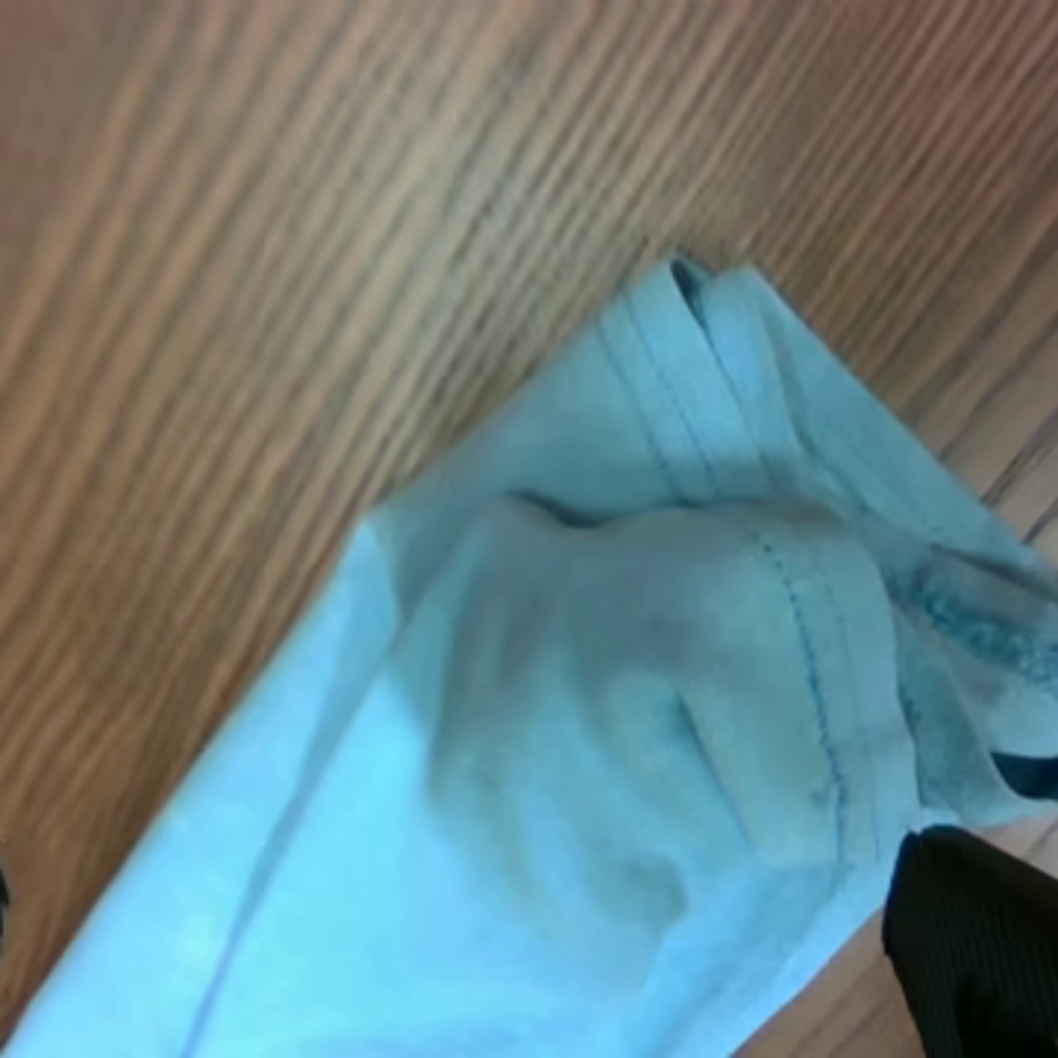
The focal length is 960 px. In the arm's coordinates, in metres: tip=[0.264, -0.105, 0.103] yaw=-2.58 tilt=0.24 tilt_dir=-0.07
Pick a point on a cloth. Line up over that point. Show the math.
Cloth: at (683, 656)
Where the gripper would land: (530, 609)
Gap right in the picture ~ 0.026 m
Gap up in the picture ~ -0.003 m
Picture right, in the arm's axes = (cos(yaw), sin(yaw)) = (cos(-2.58), sin(-2.58)) = (-0.846, -0.533)
Picture up, in the arm's axes = (-sin(yaw), cos(yaw)) = (0.533, -0.846)
Move = gap right * picture right + gap up * picture up = 0.026 * (-0.846, -0.533) + (-0.003) * (0.533, -0.846) = (-0.024, -0.011) m
Target = tip + move = (0.264, -0.105) + (-0.024, -0.011) = (0.240, -0.116) m
Length of the move = sqrt((-0.024)**2 + (-0.011)**2) = 0.026 m
Lined up already (within 0.02 m)? 0.026 >= 0.02, so no
